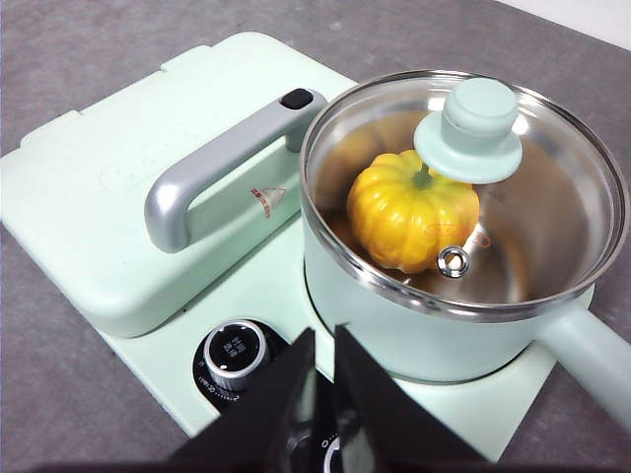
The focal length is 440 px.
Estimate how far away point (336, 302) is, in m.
0.231
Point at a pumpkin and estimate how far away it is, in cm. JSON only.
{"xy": [404, 222], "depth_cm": 25.5}
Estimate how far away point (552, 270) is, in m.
0.245
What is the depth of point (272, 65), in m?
0.367
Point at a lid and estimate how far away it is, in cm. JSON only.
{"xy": [552, 227], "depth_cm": 25.1}
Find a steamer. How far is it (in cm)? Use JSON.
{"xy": [394, 335], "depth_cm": 21.3}
